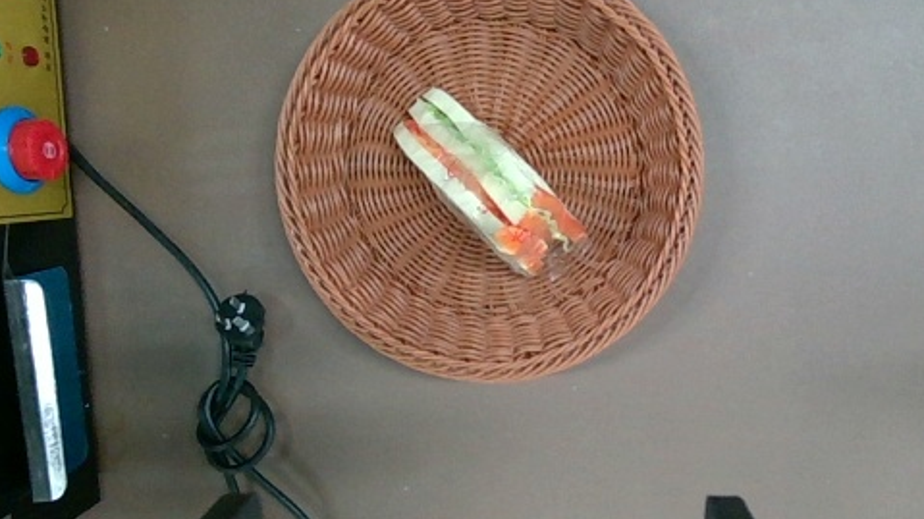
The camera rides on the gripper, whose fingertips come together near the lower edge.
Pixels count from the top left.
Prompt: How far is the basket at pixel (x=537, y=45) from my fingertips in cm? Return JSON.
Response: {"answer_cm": 43.1}

